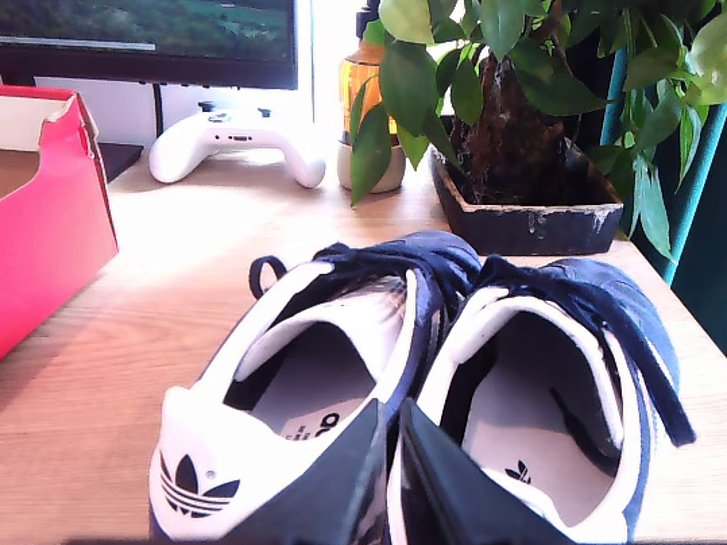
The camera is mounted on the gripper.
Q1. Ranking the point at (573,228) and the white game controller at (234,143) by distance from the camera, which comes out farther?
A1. the white game controller at (234,143)

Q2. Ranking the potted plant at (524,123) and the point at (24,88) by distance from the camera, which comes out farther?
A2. the potted plant at (524,123)

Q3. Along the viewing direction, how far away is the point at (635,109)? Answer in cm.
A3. roughly 41.8 centimetres

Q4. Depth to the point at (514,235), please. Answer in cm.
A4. roughly 44.5 centimetres

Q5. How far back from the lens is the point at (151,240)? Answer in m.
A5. roughly 0.467 metres

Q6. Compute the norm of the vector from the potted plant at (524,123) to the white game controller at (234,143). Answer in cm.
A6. roughly 26.5 centimetres

